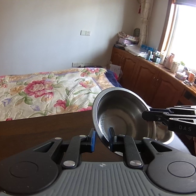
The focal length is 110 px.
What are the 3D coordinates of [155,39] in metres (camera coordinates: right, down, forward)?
(0.915, -0.984, 1.503)

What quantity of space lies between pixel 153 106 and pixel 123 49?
1078 millimetres

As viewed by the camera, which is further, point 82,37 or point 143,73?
point 82,37

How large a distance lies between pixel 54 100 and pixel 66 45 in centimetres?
125.3

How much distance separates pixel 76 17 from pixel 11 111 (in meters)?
1.608

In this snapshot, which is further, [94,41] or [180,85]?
[94,41]

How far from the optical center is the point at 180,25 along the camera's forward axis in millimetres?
1125

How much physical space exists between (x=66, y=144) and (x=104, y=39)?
2.063m

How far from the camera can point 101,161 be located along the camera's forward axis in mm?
223

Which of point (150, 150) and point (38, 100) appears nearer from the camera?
point (150, 150)

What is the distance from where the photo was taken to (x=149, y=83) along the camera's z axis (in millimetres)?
1356

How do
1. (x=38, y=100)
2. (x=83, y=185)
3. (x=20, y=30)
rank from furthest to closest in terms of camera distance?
(x=20, y=30) → (x=38, y=100) → (x=83, y=185)

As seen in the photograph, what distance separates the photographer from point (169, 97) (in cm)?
109.9

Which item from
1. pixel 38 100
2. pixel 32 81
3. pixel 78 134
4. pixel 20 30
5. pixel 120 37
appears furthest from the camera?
pixel 120 37

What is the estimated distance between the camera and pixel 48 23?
1.327 m

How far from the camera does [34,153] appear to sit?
0.064 metres

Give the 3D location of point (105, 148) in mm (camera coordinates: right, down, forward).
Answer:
(17, 120, 254)

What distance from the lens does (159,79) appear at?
3.933 ft

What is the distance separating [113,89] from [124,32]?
213.2cm

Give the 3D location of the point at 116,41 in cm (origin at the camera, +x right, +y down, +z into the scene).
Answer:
(32.8, -106.2, 193.6)

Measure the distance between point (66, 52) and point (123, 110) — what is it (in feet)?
5.913

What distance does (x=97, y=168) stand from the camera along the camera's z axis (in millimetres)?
55

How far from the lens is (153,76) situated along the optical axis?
128.3cm
